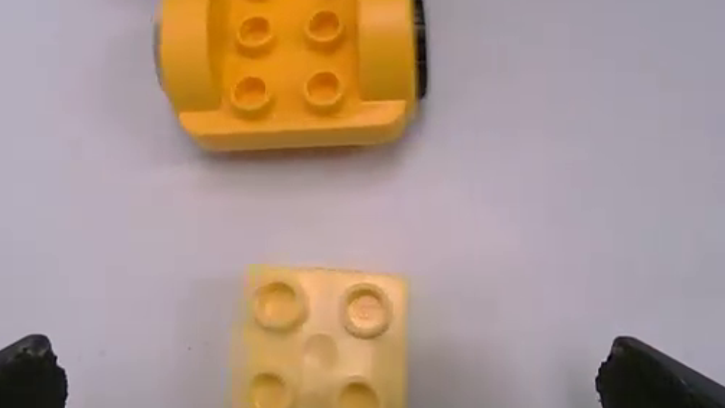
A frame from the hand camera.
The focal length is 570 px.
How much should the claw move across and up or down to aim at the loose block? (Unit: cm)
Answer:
0.1 cm left; 0.8 cm down.
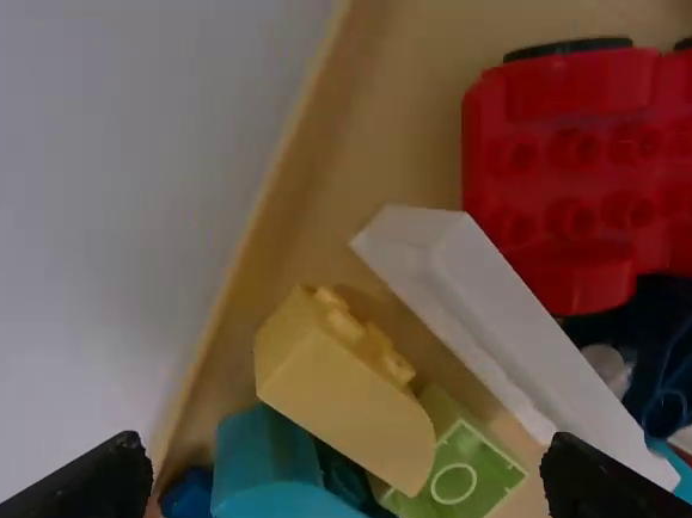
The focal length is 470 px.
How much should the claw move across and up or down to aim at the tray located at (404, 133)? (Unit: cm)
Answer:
1.5 cm right; 5.7 cm up.
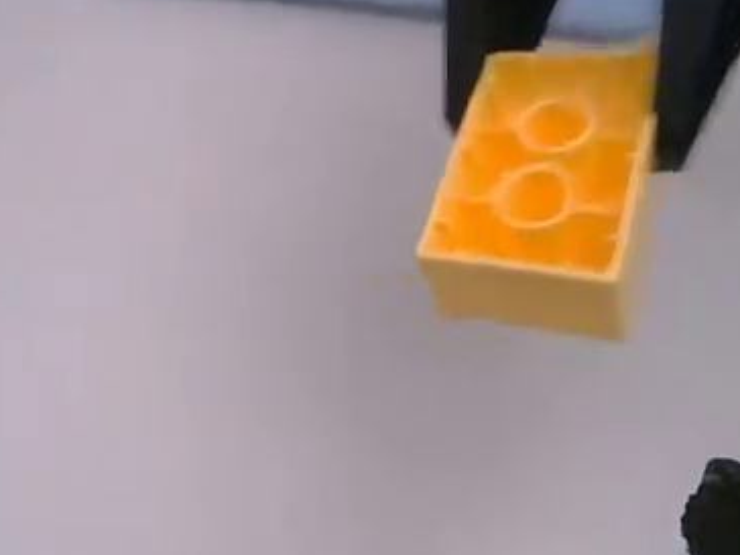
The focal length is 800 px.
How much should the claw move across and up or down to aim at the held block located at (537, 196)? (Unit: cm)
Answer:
3.9 cm right; 1.7 cm up.
